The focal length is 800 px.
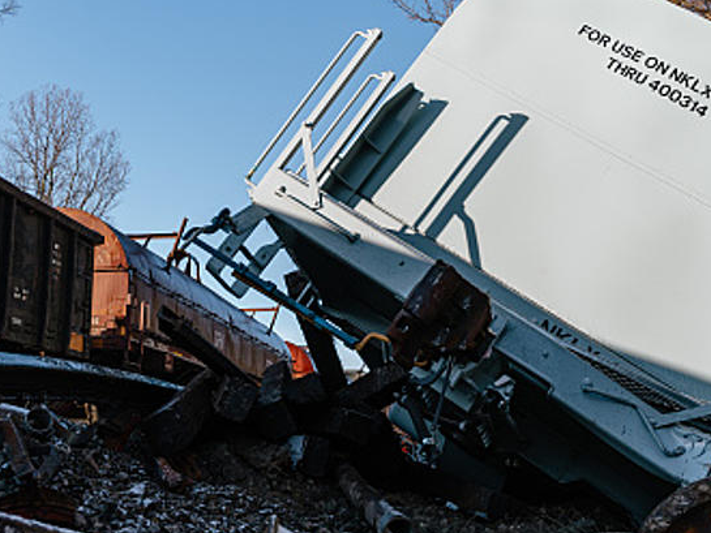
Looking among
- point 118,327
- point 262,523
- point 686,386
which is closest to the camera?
point 262,523

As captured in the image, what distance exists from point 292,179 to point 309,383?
1707 mm

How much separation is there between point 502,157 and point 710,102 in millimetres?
1604

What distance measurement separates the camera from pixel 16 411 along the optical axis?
15.6 ft

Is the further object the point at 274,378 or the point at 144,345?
the point at 144,345

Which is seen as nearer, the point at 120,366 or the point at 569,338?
the point at 569,338

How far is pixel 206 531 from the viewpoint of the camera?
462cm

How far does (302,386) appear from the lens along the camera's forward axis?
668cm

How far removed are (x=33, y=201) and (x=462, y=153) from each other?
476 cm

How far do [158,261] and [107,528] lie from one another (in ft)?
34.0

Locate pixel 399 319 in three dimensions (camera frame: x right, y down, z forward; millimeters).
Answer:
(284, 349, 5319)

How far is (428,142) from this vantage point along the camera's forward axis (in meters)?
6.57

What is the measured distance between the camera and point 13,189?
8.04m

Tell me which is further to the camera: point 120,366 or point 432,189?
point 120,366

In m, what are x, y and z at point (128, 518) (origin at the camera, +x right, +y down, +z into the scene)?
(-1.28, 1.42, 4.47)

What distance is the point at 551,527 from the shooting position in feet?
20.5

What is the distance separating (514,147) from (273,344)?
42.0 ft

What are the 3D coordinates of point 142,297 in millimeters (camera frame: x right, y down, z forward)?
(-3495, 514, 12962)

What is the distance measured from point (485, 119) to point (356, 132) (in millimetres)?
1044

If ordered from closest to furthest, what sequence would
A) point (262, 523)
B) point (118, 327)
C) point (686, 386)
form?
point (262, 523), point (686, 386), point (118, 327)

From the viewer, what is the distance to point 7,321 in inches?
314

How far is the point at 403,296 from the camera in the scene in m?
5.94

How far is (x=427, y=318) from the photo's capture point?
5294mm
